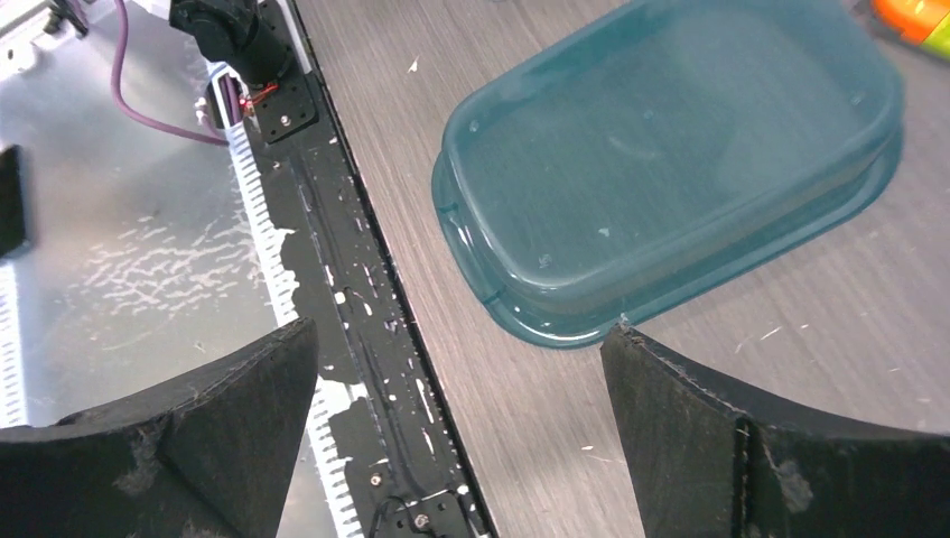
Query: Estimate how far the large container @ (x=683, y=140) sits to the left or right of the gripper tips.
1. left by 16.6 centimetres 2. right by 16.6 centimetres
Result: 2
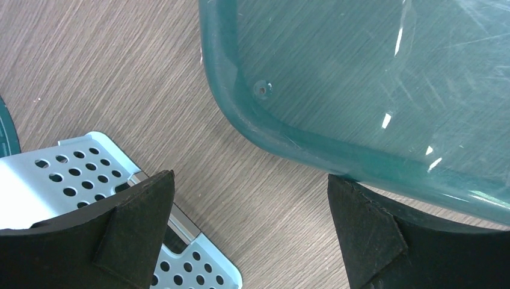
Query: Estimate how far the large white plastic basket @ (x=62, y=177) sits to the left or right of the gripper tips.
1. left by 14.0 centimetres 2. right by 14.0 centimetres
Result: 1
